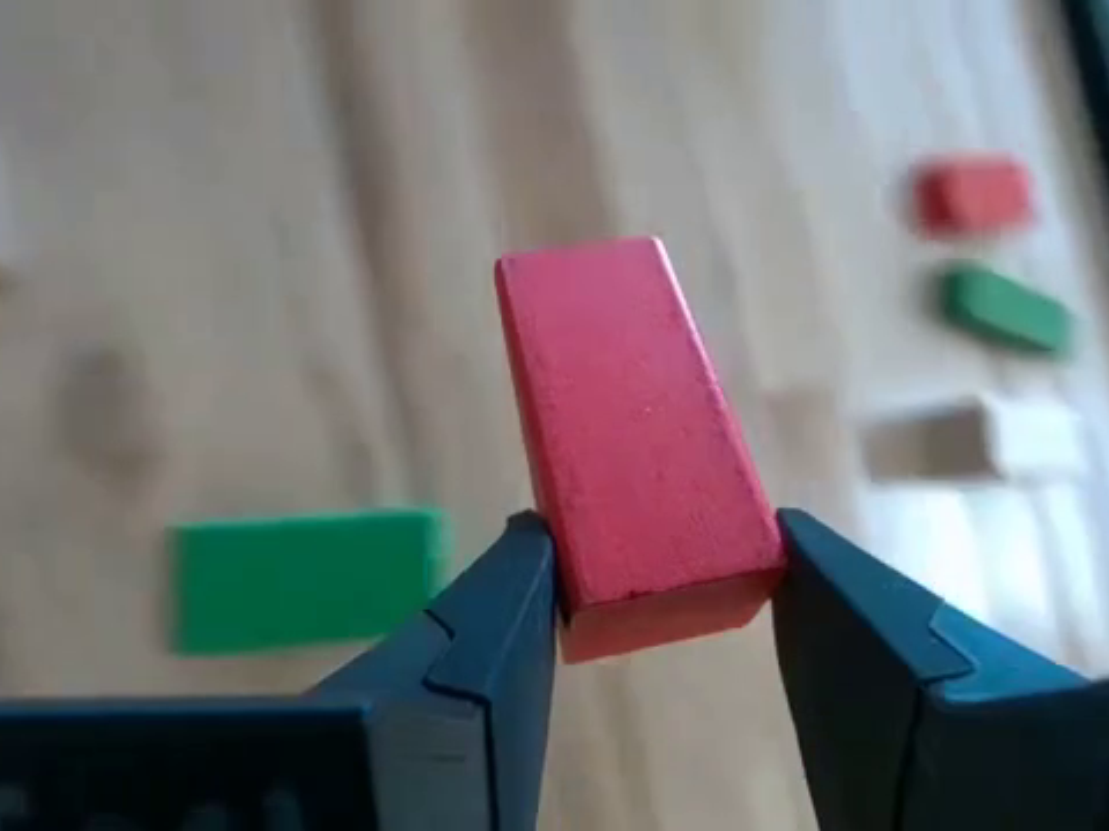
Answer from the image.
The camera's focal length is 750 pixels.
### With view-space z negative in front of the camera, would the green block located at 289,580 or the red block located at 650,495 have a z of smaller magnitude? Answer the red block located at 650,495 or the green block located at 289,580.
The red block.

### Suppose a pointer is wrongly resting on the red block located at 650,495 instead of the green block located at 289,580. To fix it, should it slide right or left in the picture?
Left.

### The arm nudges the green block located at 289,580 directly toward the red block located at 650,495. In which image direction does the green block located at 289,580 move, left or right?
Right.

